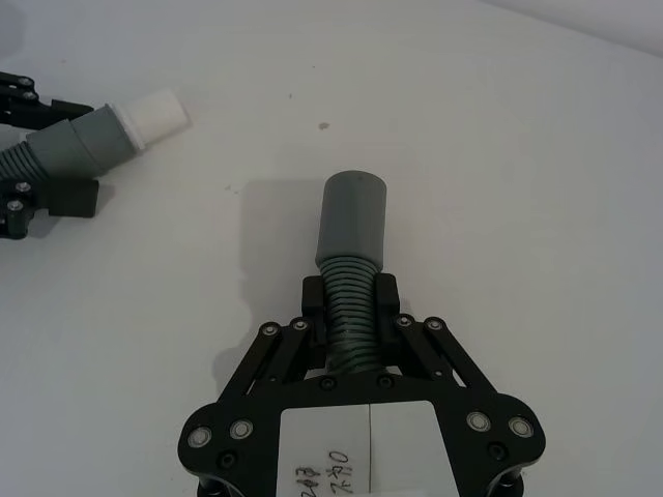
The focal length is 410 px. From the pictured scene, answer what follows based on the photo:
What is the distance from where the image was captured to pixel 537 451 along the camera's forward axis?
9.7 centimetres

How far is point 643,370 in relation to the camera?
150mm

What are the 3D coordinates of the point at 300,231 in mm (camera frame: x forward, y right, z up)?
(167, -13, 7)

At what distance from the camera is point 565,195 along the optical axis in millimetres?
180

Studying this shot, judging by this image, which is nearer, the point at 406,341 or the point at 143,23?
the point at 406,341

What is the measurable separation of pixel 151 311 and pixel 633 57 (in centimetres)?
27.2

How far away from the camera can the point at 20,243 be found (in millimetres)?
163

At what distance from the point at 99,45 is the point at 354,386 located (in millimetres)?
212

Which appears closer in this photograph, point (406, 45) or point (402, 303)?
point (402, 303)

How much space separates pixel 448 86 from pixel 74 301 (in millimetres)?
193

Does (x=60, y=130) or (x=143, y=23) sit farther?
(x=143, y=23)

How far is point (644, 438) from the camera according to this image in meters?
0.140

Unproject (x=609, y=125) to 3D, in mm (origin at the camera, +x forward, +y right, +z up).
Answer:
(198, 135, 60)

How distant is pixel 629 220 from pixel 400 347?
0.395 ft

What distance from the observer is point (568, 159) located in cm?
18.8

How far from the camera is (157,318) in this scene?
0.151 meters

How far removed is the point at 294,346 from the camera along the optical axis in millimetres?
138

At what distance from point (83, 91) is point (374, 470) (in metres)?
0.208

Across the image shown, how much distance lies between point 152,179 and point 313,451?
0.133m

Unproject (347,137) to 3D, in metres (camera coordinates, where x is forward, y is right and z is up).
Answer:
(0.188, 0.006, 0.051)

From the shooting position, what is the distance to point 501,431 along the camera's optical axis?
101 mm
